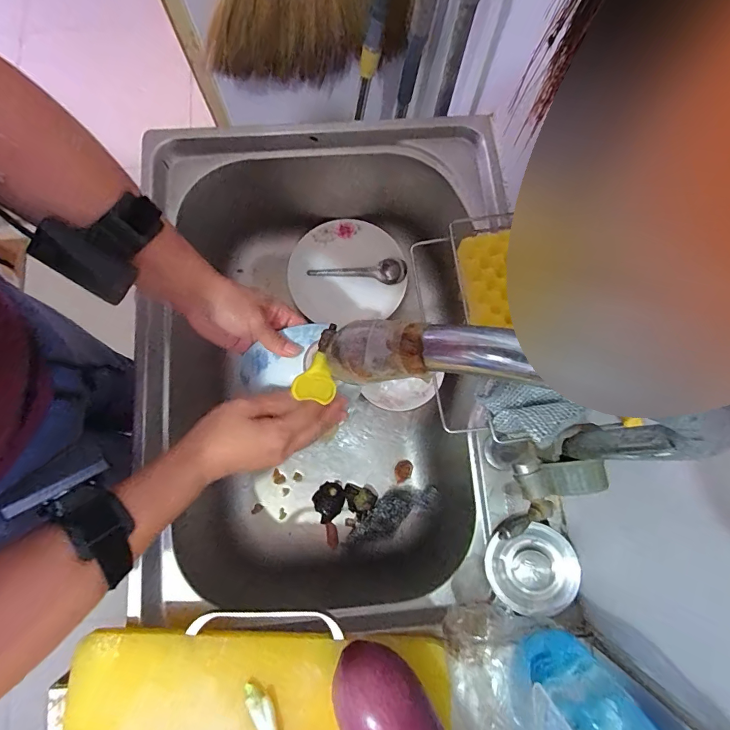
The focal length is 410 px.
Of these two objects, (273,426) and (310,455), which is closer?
(273,426)

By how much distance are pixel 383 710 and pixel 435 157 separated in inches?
21.93

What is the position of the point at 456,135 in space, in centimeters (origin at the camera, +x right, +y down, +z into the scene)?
(11.5, -28.6, 50.8)

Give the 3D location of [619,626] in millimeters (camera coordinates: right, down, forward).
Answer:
(211, 217, 338)

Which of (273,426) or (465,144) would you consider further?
(465,144)

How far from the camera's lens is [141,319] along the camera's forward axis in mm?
419

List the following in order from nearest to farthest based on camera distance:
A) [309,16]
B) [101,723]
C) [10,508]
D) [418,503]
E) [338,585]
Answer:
[10,508] < [101,723] < [338,585] < [418,503] < [309,16]

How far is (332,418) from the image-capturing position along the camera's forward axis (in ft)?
1.362

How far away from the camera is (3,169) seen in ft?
0.913

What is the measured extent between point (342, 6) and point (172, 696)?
99.2 cm

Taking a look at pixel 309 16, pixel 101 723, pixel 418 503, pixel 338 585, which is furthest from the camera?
pixel 309 16

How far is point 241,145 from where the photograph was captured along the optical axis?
1.647 feet

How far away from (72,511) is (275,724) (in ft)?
0.791

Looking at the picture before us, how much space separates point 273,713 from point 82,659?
0.564 ft

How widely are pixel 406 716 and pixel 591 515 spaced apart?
0.718 ft

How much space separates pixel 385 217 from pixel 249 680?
584 millimetres

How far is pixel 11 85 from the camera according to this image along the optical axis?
0.918 ft

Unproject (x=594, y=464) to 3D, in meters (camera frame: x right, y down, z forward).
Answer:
(0.149, 0.065, 0.265)

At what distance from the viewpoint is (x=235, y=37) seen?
0.724 metres

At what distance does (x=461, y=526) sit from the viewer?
0.535 meters

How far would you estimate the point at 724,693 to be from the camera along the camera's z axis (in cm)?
23.6

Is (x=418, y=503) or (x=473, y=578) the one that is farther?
(x=418, y=503)

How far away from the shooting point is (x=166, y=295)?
14.82 inches
